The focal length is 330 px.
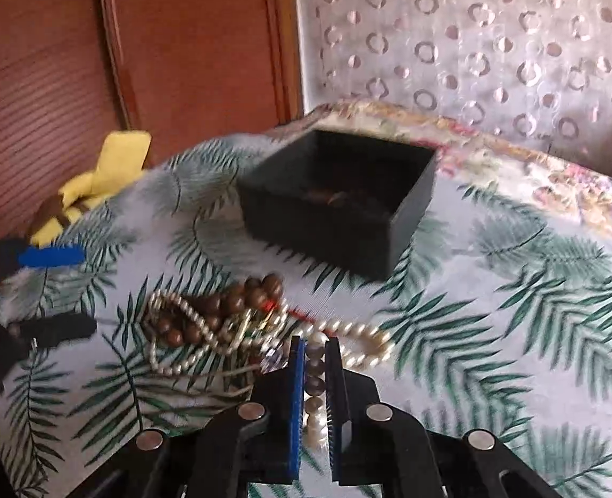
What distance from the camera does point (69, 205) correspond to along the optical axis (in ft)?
1.77

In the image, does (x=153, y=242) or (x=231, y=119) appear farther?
(x=231, y=119)

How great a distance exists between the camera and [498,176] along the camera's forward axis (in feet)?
3.03

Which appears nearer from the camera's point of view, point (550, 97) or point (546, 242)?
point (546, 242)

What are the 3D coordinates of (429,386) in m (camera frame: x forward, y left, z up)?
(0.162, -0.069, -0.076)

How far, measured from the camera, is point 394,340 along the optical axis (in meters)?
0.19

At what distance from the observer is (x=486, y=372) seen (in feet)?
0.53

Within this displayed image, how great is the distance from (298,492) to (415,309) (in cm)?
13.5

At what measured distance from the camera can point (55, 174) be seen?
0.68m

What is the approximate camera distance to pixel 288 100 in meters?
1.39

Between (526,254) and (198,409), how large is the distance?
0.27m

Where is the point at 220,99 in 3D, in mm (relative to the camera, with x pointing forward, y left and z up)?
(1072, 311, 541)

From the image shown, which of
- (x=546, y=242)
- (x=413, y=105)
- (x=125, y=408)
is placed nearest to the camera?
(x=125, y=408)

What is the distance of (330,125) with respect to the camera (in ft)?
3.96

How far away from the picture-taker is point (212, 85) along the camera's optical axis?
102.0 cm

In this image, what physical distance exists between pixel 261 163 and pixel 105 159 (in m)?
0.49

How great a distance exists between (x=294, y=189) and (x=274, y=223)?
6.9 centimetres

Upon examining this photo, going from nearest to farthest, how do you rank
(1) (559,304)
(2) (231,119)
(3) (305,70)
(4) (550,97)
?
1. (1) (559,304)
2. (2) (231,119)
3. (4) (550,97)
4. (3) (305,70)

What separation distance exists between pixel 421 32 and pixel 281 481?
215.6cm

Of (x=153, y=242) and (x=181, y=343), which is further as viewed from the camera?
(x=153, y=242)

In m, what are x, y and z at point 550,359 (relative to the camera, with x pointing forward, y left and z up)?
(0.158, -0.157, -0.069)

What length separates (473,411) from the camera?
145 mm

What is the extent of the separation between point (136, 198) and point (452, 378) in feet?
1.27
